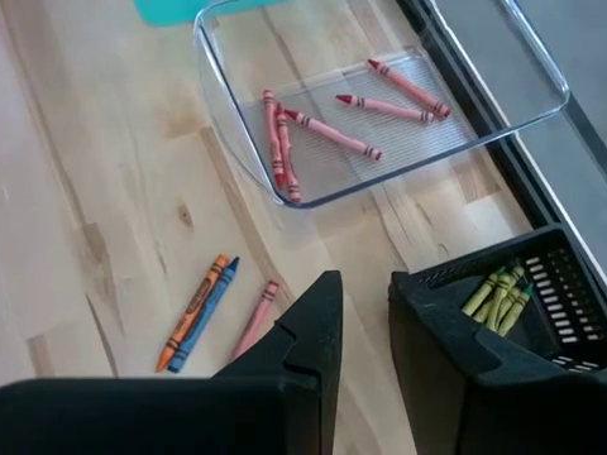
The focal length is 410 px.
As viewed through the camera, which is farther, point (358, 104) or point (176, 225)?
point (358, 104)

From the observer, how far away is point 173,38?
37.6cm

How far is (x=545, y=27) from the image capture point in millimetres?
1602

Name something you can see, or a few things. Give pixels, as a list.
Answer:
- clear bin (526, 76)

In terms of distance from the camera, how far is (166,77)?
36.3 cm

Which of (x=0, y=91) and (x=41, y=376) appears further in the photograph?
(x=0, y=91)

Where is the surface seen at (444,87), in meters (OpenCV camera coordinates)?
(0.138, -0.136, 0.390)

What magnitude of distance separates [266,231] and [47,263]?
15.9 centimetres

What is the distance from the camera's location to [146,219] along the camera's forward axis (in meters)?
0.33

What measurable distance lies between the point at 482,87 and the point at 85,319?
39.0cm

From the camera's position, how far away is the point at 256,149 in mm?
346

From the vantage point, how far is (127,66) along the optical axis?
0.36m

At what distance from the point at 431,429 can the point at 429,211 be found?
29.6 cm

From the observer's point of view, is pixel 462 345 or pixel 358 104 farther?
pixel 358 104

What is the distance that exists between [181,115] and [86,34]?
0.372ft

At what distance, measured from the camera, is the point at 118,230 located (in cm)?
32.1

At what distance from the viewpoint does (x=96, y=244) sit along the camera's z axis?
316 mm

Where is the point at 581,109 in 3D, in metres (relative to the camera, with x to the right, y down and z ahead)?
(1.066, -0.454, 1.488)
